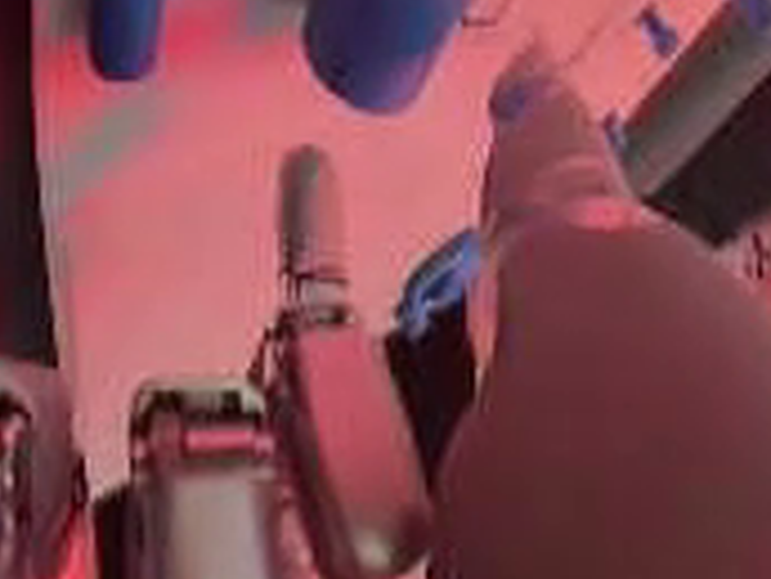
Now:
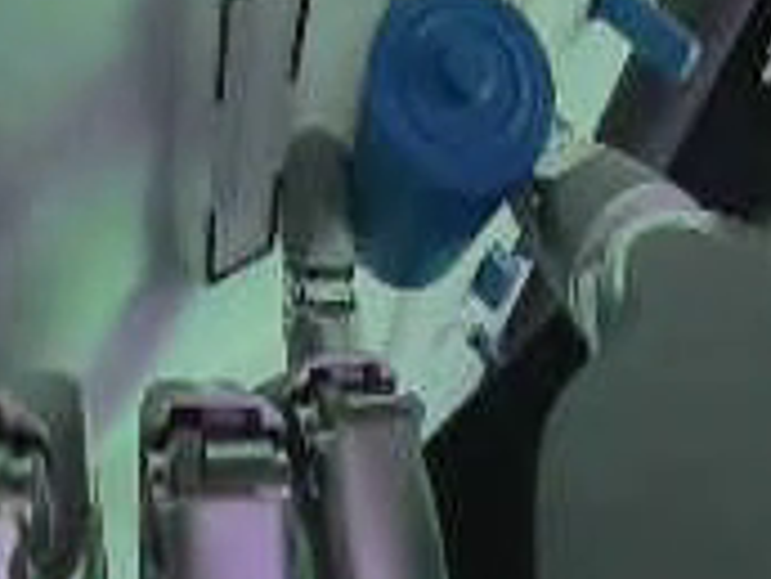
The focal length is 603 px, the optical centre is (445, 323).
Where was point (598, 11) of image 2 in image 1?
out of view
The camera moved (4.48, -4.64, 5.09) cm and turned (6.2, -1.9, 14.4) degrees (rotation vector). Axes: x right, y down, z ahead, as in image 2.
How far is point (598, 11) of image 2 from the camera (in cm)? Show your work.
Match in image 1: out of view, so can't triangulate
Depth ≈ 21.3 cm
